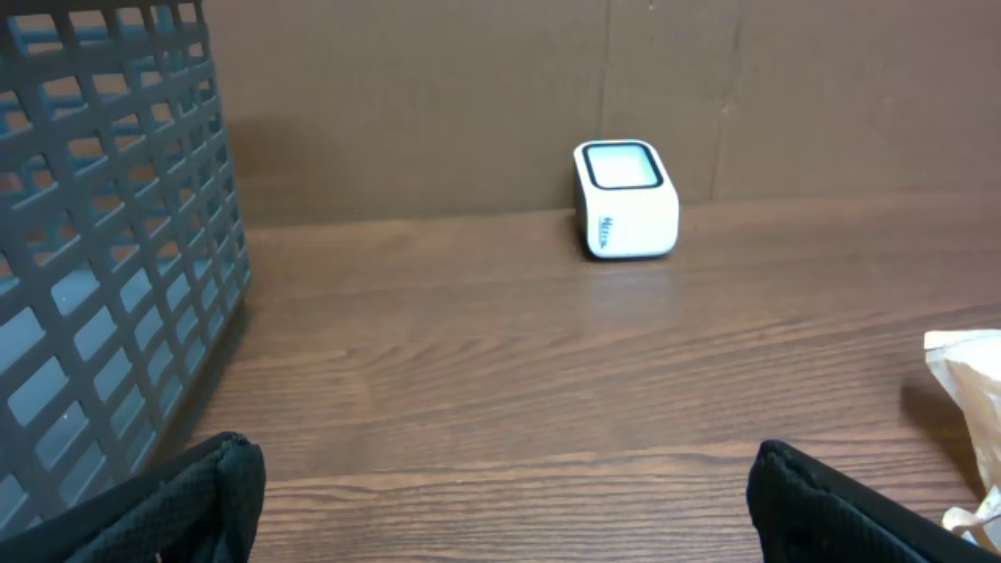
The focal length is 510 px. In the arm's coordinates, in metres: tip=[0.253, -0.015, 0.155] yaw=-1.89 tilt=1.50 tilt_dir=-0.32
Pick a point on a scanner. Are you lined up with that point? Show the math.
Scanner: pixel (627, 199)
Going straight down, the gripper lands: below the picture
Gap right in the picture ≈ 0.119 m
Gap up in the picture ≈ 0.393 m
Picture right, in the arm's axes = (cos(yaw), sin(yaw)) = (cos(-1.89), sin(-1.89)) = (-0.314, -0.949)
Picture up, in the arm's axes = (-sin(yaw), cos(yaw)) = (0.949, -0.314)
Move = gap right × picture right + gap up × picture up = 0.119 × (-0.314, -0.949) + 0.393 × (0.949, -0.314) = (0.336, -0.236) m
Goal = tip + move = (0.253, -0.015) + (0.336, -0.236) = (0.589, -0.251) m
Length of the move = √(0.336² + (-0.236)²) = 0.411 m
Lined up (within 0.02 m)? 0.411 ≥ 0.02, so no
